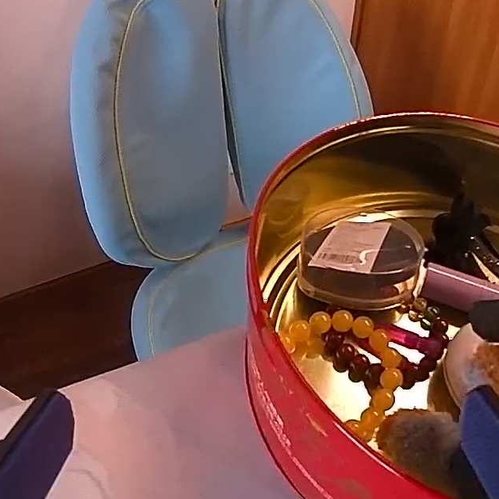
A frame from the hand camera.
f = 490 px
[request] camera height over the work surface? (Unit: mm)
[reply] Approx. 230 mm.
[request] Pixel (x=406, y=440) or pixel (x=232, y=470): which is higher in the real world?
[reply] Pixel (x=406, y=440).
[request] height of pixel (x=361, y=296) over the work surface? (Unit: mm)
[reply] Approx. 24 mm.
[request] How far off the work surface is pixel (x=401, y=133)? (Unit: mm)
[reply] Approx. 67 mm.
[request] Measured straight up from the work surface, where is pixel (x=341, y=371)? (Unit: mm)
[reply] Approx. 0 mm.
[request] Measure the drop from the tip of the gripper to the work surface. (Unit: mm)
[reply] Approx. 110 mm.
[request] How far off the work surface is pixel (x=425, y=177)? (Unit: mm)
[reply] Approx. 31 mm.
